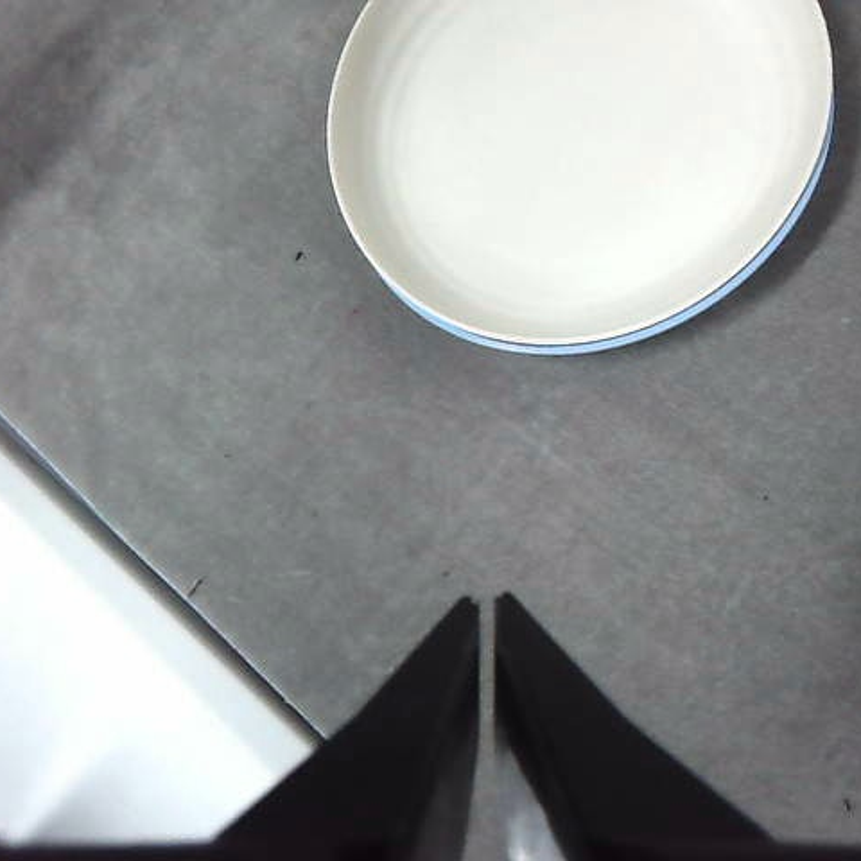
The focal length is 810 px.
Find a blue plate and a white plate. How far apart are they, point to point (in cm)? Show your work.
Blue plate: at (612, 343), depth ≈ 31.2 cm
White plate: at (585, 162), depth ≈ 34.7 cm
Offset in the image plane ≈ 8.2 cm
Depth offset = 34.7 - 31.2 = 3.5 cm
Total distance = √(offset in the image plane² + depth offset²) = √(8.2² + 3.5²) = 8.9 cm
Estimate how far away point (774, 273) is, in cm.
32.0
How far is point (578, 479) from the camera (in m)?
0.32
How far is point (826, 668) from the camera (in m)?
0.28
